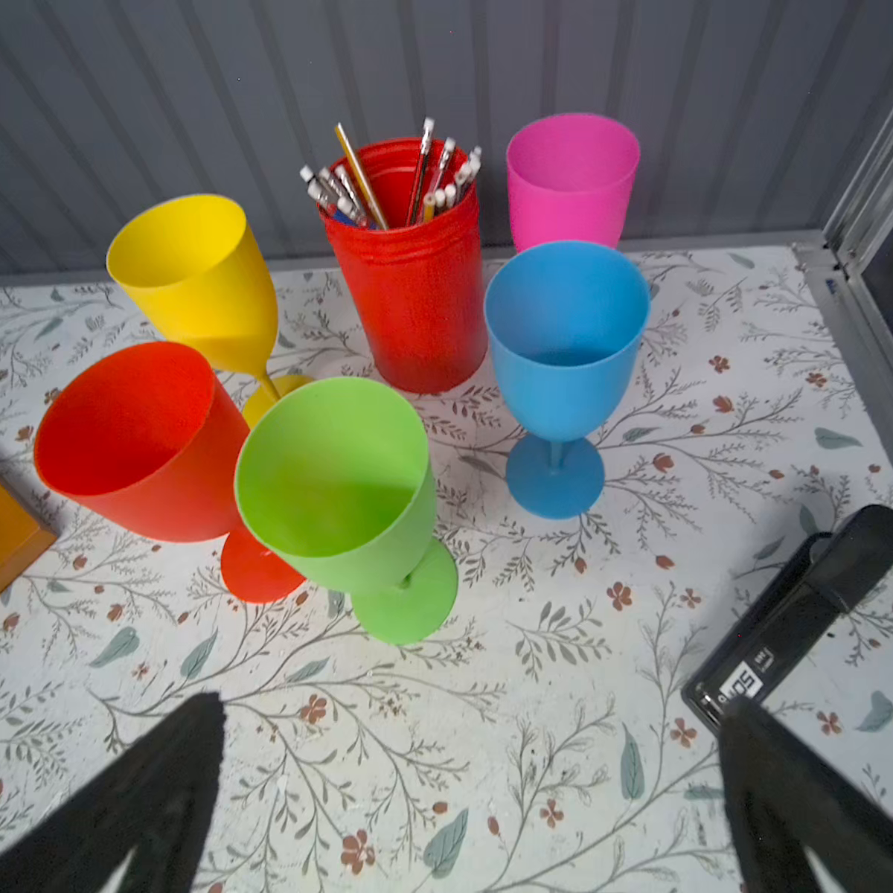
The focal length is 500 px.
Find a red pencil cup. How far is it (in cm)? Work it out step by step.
Position in the image: (411, 268)
Endpoints: (342, 271), (480, 261)
Size in the image = √((480 - 342)² + (271 - 261)²) = 138 px
Actual size ≈ 9.7 cm
Distance from the camera = focal length × actual size / size in the image = 500 × 9.7 / 138 = 35.1 cm
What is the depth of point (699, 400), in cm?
41.0
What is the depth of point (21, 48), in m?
0.41
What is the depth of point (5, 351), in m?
0.51
